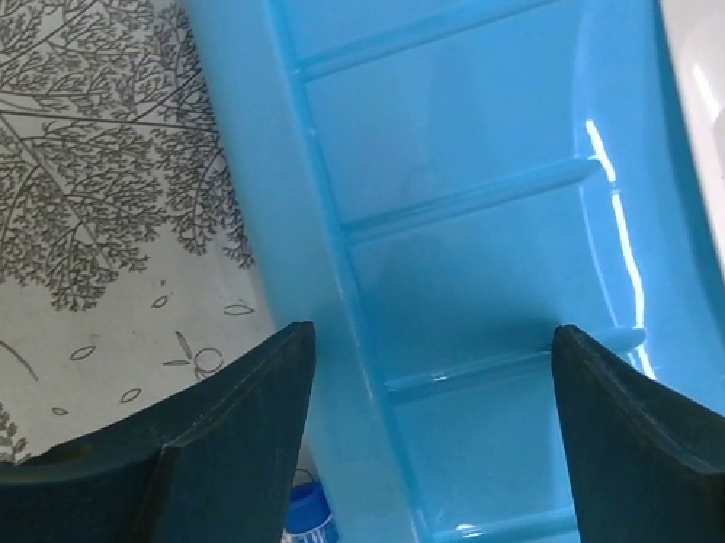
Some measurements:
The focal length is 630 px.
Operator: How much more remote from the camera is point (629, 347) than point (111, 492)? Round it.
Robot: around 8 centimetres
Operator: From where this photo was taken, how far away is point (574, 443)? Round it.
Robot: around 12 centimetres
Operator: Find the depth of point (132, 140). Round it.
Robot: around 17 centimetres
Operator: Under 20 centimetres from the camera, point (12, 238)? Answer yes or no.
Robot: yes
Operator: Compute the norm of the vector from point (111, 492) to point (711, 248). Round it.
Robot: around 13 centimetres
